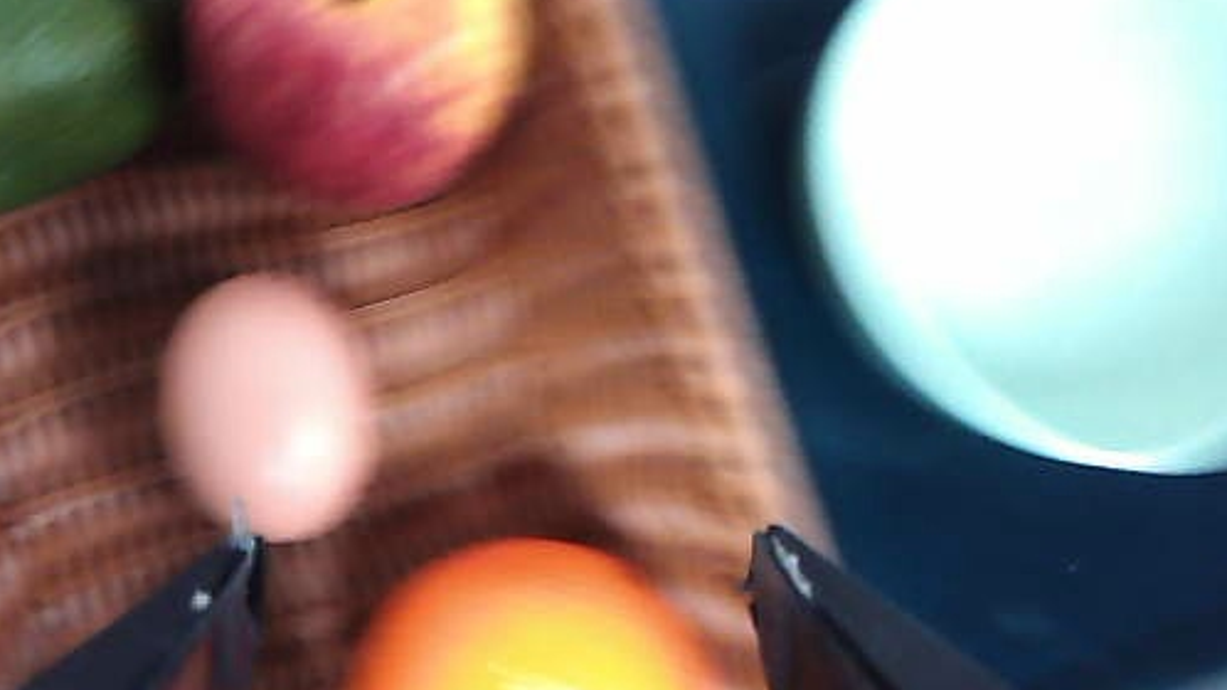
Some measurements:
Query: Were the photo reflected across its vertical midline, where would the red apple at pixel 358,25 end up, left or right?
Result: right
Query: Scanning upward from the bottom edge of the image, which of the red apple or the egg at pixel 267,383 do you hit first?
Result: the egg
